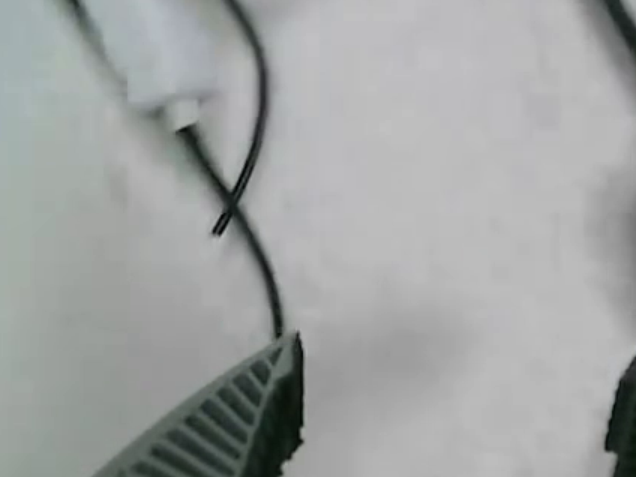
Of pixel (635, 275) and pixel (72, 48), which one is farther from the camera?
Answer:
Pixel (72, 48) is farther.
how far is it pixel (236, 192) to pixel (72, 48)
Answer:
It's about 7.2 centimetres.
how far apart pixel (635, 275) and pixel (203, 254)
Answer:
Estimated: 12.2 centimetres.
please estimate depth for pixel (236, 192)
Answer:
About 20.2 centimetres.
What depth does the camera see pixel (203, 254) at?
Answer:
The depth is 20.9 centimetres.
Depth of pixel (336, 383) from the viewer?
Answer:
Roughly 20.1 centimetres from the viewpoint.
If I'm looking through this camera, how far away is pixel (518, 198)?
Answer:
The camera is 18.3 centimetres from pixel (518, 198).
